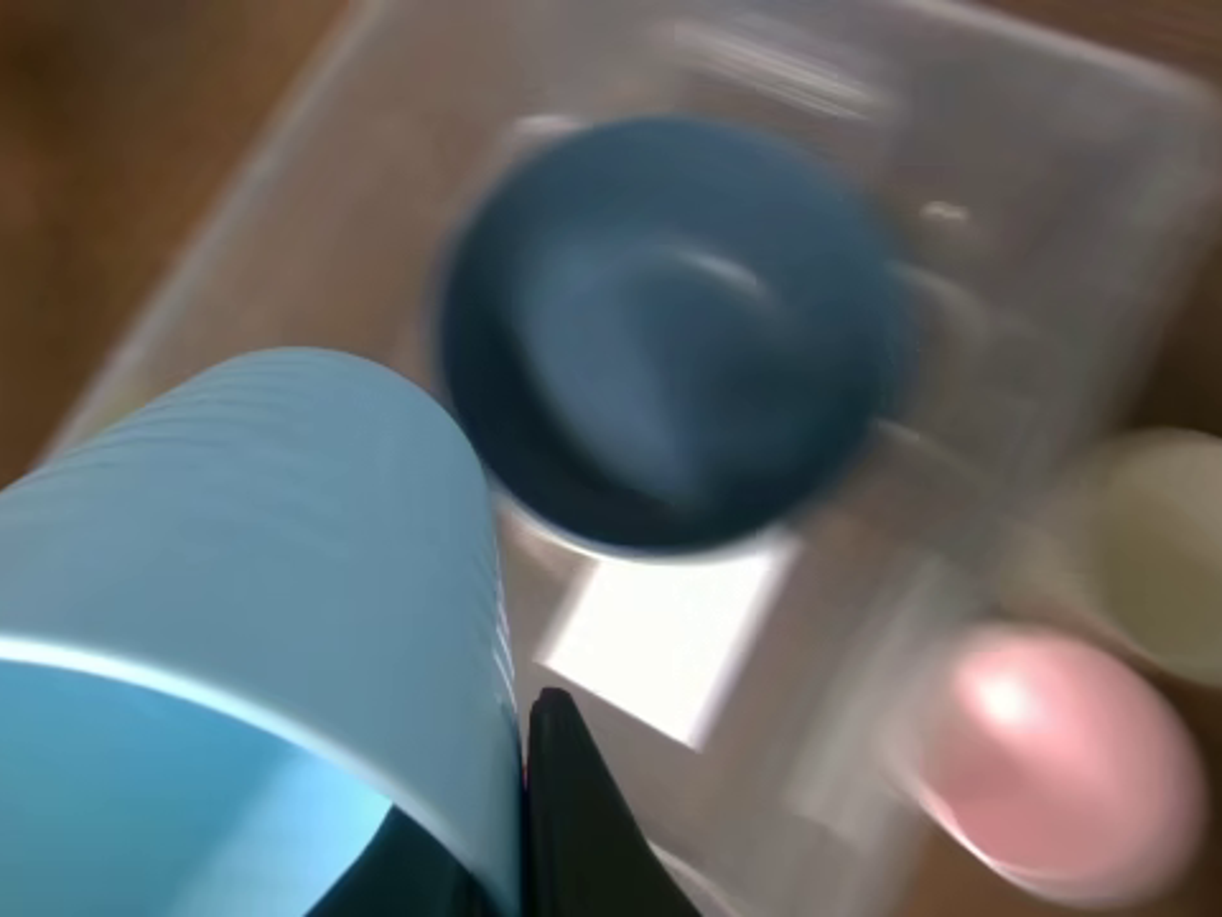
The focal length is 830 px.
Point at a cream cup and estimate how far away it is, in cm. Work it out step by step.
Pixel: (1200, 574)
Opposite edges: (1138, 656), (1217, 440)
Span in pixels = √((1217 - 1138)² + (656 - 440)²) = 230 px
Real span ≈ 7.8 cm
Depth = focal length × real span / span in pixels = 830 × 7.8 / 230 = 28.1 cm
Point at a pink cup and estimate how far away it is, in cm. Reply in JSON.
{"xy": [1045, 739], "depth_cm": 27.3}
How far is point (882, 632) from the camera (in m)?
0.343
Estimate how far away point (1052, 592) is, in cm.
27.8
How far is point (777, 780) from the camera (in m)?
0.335
